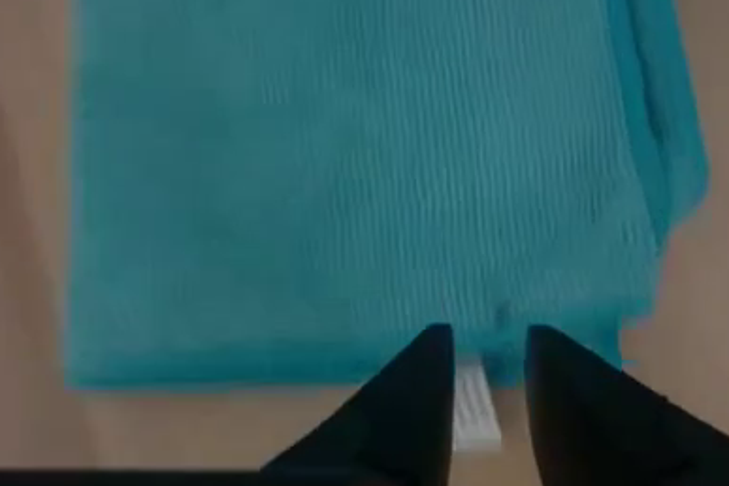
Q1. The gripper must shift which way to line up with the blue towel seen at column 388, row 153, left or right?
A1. I'd say left.

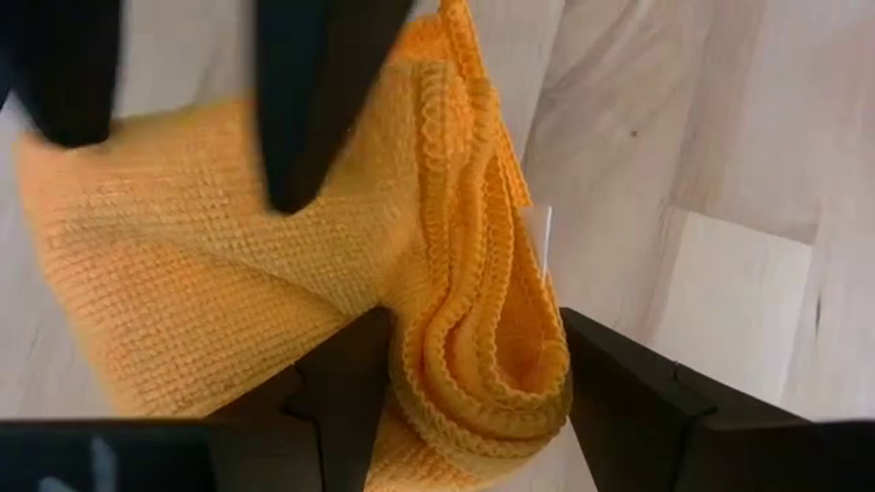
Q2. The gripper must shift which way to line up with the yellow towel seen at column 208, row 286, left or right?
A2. I'd say left.

